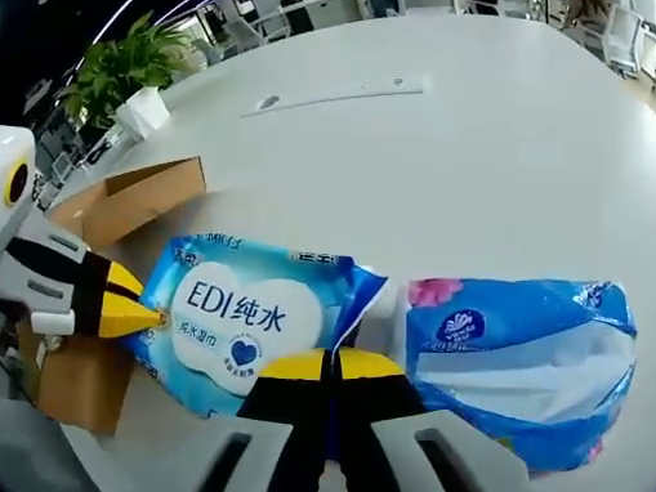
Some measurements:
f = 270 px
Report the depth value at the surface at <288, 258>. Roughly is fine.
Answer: 16 cm
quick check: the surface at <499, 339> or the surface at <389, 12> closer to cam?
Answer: the surface at <499, 339>
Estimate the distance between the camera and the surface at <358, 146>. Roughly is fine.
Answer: 26 cm
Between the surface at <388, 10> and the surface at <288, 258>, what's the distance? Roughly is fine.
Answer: 224 cm
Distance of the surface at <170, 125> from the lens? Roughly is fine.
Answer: 55 cm
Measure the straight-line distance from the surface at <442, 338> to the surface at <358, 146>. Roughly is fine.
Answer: 21 cm
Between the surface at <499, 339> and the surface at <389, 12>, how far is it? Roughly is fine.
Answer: 227 cm
